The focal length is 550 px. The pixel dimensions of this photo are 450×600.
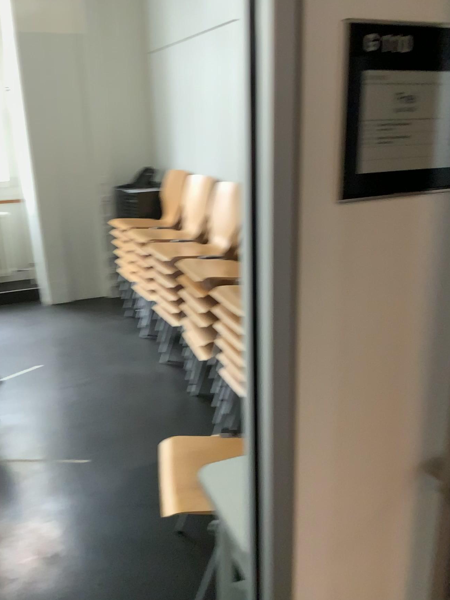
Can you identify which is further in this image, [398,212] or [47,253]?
[47,253]

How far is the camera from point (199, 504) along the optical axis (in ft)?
6.24

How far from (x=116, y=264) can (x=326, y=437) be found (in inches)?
65.3

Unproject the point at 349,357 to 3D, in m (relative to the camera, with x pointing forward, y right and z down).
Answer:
(0.80, 0.18, 0.08)

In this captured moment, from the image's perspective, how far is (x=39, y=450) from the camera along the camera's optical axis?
2.82m

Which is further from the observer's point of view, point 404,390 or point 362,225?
point 404,390

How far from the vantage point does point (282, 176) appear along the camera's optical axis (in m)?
0.67

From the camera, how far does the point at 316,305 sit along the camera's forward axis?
756 millimetres

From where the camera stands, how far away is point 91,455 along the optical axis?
9.10 ft

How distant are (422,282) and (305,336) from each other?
0.19 m

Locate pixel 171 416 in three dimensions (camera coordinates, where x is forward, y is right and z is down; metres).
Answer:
(2.69, -0.26, 0.56)

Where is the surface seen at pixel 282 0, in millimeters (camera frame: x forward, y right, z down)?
(615, 65, -338)

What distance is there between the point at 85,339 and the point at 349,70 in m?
1.87

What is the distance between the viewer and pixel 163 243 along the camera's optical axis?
2276 mm

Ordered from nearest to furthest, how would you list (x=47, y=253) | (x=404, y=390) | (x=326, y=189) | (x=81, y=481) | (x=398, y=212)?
(x=326, y=189), (x=398, y=212), (x=404, y=390), (x=47, y=253), (x=81, y=481)

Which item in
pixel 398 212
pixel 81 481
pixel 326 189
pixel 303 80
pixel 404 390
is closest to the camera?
pixel 303 80

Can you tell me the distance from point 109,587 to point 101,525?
0.33m

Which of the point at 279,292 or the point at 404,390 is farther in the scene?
the point at 404,390

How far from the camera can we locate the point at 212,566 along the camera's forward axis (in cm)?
206

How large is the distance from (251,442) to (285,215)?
783mm

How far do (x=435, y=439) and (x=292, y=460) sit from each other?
253 mm

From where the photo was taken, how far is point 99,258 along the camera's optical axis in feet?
7.67

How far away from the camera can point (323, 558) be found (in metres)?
0.89
